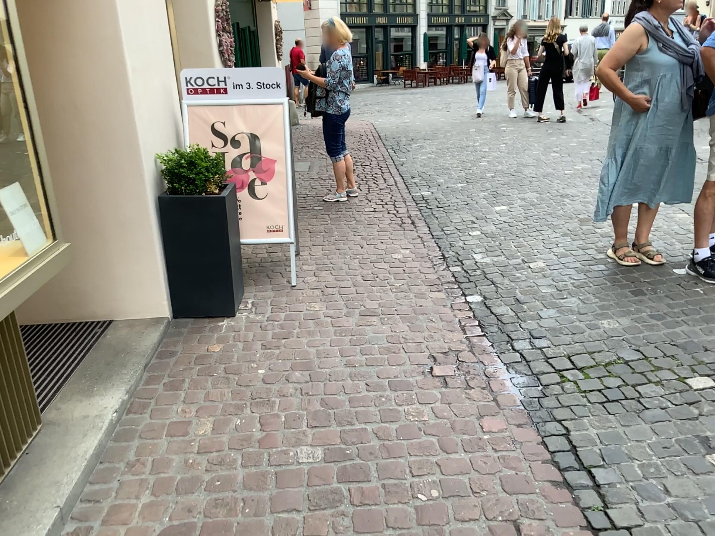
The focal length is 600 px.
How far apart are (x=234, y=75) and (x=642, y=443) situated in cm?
304

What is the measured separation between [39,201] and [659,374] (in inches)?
101

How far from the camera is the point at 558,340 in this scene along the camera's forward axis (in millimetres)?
2979

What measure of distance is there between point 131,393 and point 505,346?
1.78m

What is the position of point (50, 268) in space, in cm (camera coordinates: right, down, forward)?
(-97, 0, 191)

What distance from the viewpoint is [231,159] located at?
3.75 m

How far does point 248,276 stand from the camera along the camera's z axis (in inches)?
158

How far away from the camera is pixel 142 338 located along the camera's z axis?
3092 millimetres

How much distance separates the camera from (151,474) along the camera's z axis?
6.98 ft

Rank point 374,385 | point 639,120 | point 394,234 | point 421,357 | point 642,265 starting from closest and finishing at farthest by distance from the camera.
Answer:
point 374,385
point 421,357
point 639,120
point 642,265
point 394,234

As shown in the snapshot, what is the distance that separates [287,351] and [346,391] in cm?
48

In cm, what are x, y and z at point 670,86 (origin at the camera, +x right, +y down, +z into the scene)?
(178, -101, 332)

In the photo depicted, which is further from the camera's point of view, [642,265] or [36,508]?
[642,265]

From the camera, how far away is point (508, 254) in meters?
4.21

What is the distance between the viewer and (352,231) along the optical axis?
4.91 meters

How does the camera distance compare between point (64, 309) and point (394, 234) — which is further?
point (394, 234)

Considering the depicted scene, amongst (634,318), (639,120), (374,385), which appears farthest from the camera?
(639,120)

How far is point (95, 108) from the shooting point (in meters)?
2.91

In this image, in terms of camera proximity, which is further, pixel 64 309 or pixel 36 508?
pixel 64 309

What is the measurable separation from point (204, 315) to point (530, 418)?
1.85 m

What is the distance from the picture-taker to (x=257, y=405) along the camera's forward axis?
8.32 feet

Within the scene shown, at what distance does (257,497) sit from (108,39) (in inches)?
85.5

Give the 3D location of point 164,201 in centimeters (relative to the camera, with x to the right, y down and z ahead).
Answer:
(-100, -36, 320)
